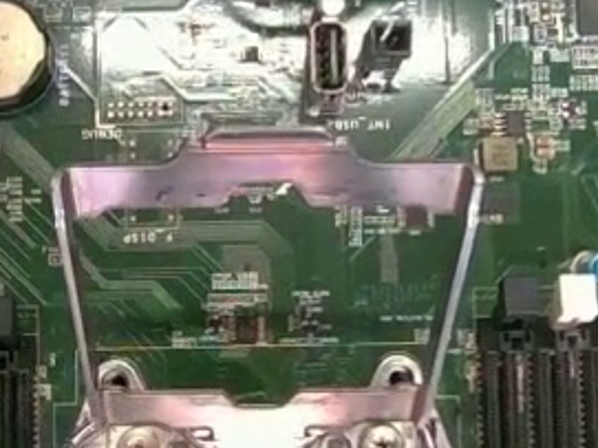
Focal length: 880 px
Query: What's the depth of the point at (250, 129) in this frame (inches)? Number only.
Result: 7.0
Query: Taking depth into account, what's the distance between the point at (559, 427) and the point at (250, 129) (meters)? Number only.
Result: 0.084
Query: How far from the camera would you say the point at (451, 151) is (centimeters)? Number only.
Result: 18.1
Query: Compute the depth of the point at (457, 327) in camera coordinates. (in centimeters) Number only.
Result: 17.5
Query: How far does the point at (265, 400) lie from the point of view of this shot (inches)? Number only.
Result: 6.7
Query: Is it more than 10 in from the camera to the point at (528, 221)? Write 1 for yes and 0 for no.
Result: 0
